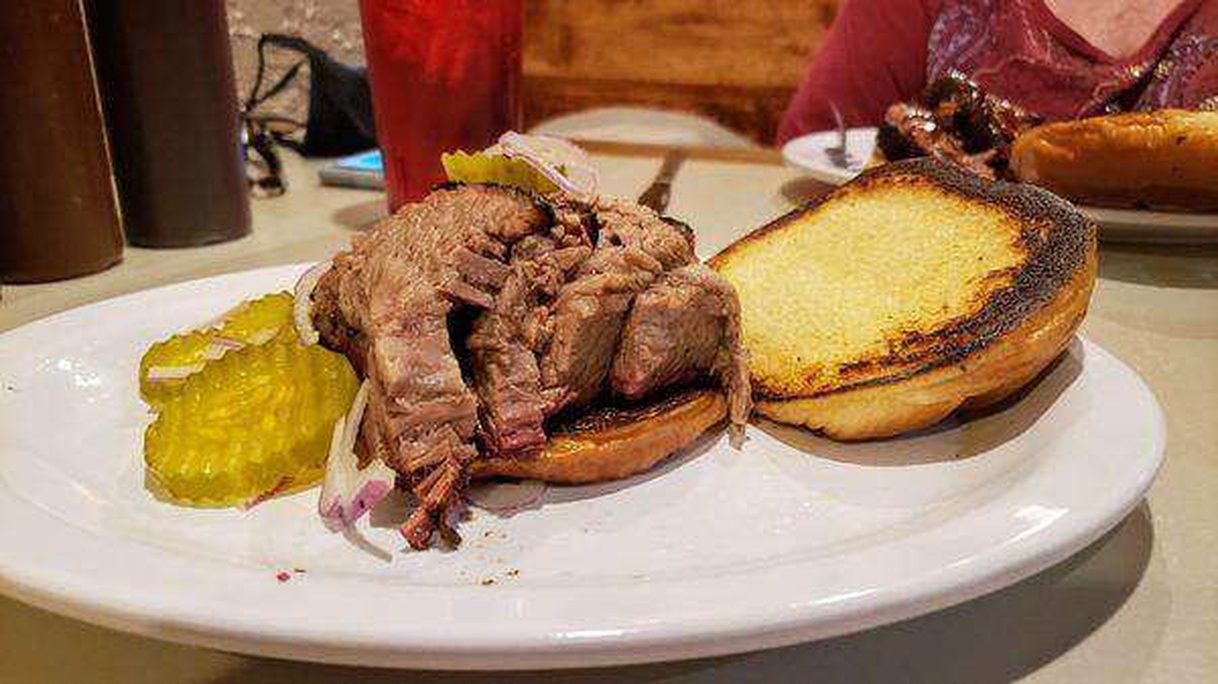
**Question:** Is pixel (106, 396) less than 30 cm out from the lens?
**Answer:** No

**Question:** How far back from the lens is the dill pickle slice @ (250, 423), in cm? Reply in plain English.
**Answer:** Approximately 35.5 cm.

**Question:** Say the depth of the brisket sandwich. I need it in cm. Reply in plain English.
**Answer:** Approximately 35.7 cm.

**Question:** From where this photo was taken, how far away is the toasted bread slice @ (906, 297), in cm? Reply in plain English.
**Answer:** I'd say 40.6 cm.

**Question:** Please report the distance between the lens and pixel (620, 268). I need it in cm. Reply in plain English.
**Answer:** 36.4 cm or so.

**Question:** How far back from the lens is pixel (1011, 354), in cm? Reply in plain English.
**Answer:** 36.2 cm.

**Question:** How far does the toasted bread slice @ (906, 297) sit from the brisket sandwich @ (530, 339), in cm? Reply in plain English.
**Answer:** I'd say 11.8 cm.

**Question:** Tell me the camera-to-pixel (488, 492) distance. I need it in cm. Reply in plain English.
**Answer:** 35.9 cm from the camera.

